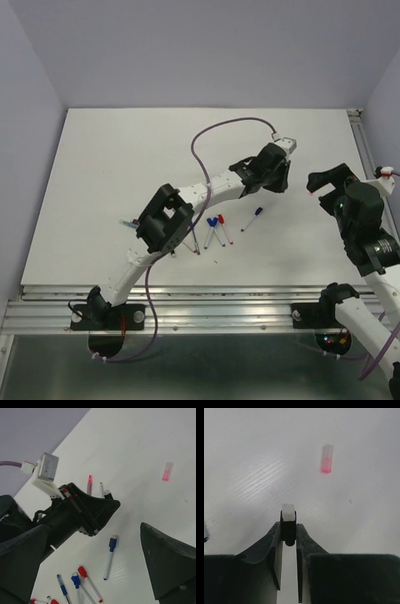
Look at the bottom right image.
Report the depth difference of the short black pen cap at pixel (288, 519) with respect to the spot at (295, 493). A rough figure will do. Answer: About -10cm.
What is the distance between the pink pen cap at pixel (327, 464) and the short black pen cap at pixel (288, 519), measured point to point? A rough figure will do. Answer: About 14cm.
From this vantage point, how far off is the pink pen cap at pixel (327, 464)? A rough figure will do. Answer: About 23cm.
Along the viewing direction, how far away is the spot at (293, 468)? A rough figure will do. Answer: About 22cm.
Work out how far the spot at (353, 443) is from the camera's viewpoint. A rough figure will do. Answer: About 25cm.
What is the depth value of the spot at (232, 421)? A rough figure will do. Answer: About 19cm.
